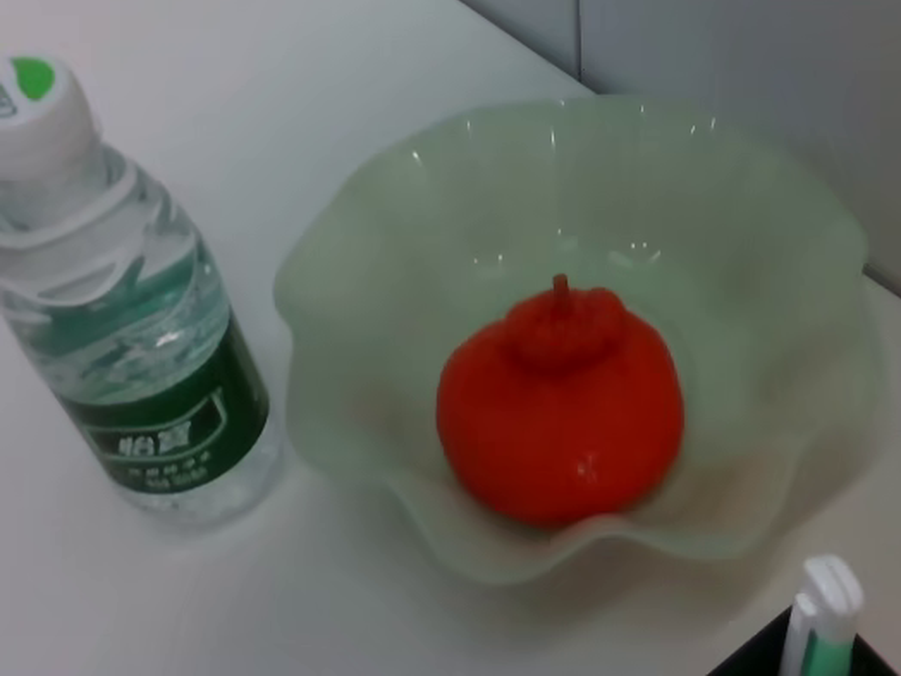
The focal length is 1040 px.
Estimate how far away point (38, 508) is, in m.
0.382
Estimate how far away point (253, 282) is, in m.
0.453
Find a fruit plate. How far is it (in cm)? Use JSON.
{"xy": [643, 198], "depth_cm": 44.1}
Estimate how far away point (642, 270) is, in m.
0.440
